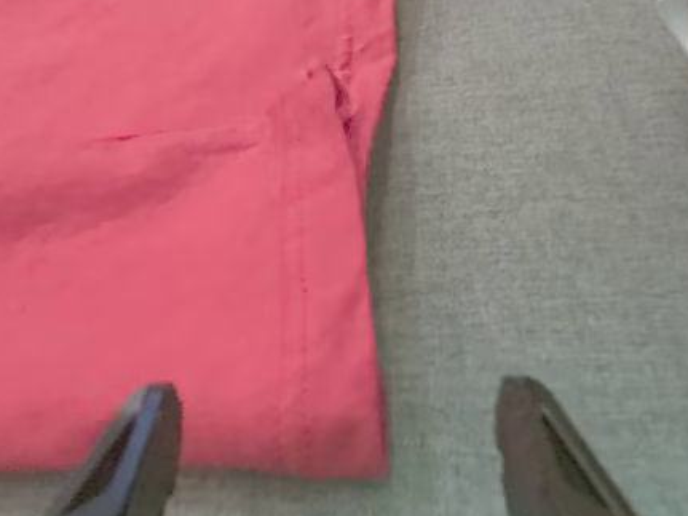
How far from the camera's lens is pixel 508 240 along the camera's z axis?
0.16 meters

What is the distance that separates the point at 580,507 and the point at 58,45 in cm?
22.3

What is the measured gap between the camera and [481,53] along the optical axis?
0.21 m

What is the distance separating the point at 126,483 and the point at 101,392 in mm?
58

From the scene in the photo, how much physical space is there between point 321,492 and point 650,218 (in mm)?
88

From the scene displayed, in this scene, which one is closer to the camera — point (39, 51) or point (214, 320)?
point (214, 320)

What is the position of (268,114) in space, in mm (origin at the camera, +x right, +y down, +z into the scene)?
(-18, -33, 189)

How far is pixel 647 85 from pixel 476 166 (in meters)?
0.05

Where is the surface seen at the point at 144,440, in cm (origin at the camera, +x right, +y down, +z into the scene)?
(-2.4, 2.1, 9.0)

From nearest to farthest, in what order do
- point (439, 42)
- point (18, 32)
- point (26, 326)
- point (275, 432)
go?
point (275, 432)
point (26, 326)
point (439, 42)
point (18, 32)

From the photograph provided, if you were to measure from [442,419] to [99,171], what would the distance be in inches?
3.86

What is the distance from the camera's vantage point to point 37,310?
0.16m

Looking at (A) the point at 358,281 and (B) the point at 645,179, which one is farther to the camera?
(B) the point at 645,179

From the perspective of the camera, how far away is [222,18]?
0.24m

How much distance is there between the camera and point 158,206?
17.5cm

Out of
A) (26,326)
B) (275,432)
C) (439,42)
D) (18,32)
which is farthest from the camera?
(18,32)

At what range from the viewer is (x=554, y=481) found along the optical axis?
8.5 centimetres

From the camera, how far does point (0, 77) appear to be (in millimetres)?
239

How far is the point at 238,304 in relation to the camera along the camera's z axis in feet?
0.48

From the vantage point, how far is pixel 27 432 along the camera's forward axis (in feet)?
0.45

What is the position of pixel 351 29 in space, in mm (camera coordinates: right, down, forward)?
(2, -60, 215)

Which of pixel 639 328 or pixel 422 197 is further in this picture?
pixel 422 197

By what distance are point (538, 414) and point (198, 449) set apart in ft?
0.20
